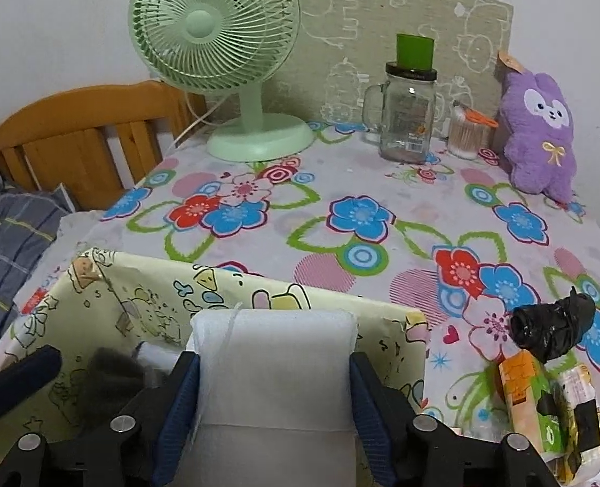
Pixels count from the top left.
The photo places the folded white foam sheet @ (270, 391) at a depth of 101 mm.
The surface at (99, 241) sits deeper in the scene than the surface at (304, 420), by 244 mm.
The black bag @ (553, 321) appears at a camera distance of 204 mm.
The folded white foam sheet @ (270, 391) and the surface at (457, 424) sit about 160 mm from each other.
